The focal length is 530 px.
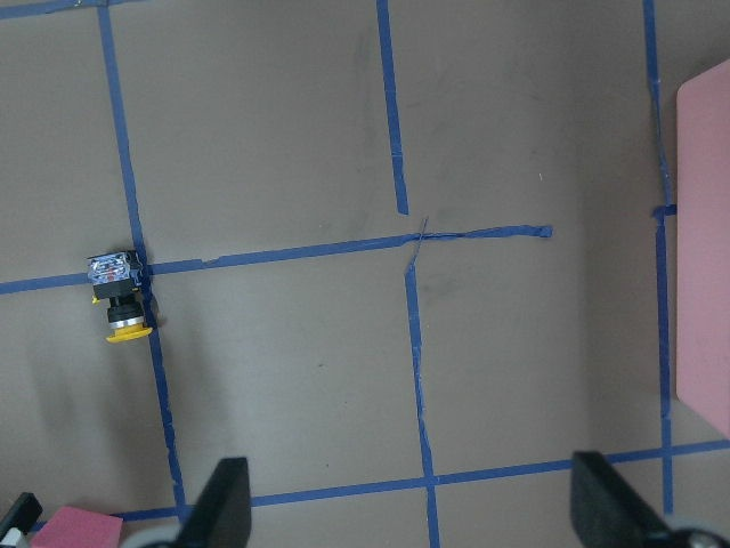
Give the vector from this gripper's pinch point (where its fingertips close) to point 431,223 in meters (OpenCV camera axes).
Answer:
(0.047, -0.106, 0.324)

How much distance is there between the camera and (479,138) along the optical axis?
47.6cm

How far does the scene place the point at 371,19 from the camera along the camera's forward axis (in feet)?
1.515

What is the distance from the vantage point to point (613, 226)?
1.603 feet

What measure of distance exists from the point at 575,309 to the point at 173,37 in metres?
0.438

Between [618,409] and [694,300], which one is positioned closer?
[694,300]

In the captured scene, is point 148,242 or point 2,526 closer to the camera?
point 2,526

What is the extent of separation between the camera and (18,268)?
484 mm

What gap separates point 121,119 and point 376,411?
35.3cm

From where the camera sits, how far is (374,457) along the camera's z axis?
510 millimetres

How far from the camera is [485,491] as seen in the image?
51.7 cm

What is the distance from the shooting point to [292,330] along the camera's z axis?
0.494m

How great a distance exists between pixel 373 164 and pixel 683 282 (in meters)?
0.304

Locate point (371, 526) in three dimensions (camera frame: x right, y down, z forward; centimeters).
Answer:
(0.5, 24.6, 51.9)

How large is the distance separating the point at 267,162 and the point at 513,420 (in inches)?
13.18

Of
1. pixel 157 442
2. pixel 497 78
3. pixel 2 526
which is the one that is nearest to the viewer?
pixel 2 526

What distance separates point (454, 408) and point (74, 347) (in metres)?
0.362

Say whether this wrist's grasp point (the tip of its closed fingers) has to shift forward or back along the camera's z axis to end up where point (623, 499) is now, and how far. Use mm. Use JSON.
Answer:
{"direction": "back", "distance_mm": 42}

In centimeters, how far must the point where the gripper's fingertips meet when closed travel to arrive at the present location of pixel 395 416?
35.4

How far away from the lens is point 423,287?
49.2 cm

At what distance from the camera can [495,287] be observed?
1.617 ft

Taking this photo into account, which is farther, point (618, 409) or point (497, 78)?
point (618, 409)

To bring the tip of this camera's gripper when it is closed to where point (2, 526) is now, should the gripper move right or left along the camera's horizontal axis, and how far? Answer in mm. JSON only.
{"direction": "left", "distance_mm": 261}

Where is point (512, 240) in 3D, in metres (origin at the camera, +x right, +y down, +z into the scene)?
(0.135, -0.033, 0.488)

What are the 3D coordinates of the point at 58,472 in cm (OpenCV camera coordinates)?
(-29.7, 18.9, 50.8)

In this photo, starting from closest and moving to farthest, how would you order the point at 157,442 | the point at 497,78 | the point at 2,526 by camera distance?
the point at 2,526 < the point at 497,78 < the point at 157,442

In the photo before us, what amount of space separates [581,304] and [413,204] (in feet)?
0.602
